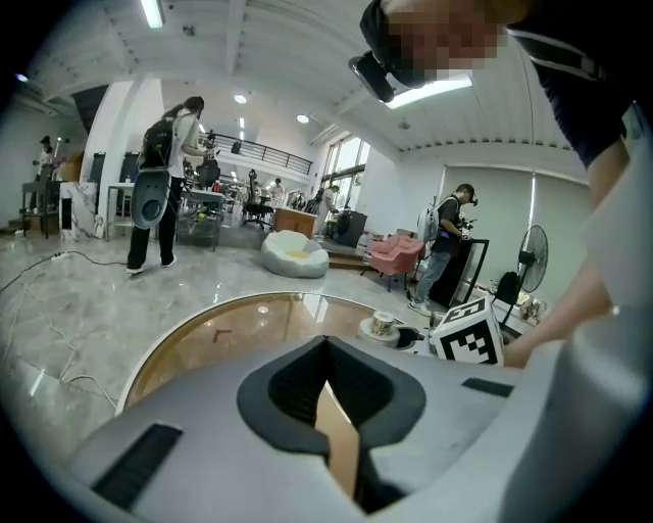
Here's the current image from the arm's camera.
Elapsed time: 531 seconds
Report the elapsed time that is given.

The elapsed time is 531 seconds.

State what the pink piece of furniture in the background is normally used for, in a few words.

Sitting on

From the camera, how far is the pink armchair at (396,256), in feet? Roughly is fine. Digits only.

7

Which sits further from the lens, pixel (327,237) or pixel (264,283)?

pixel (327,237)

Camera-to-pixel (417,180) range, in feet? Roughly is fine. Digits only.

10

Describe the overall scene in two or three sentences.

This is a wide fisheye view of a bright, spacious indoor room with white walls and a glossy tiled floor. Several people are standing around, some wearing backpacks, among chairs, tables and other equipment. A round brown-topped table is close to the camera, and someone leans in from the right near a white cube with a black-and-white pattern.

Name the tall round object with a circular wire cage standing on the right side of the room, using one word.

Fan

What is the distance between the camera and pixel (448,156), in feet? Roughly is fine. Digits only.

8

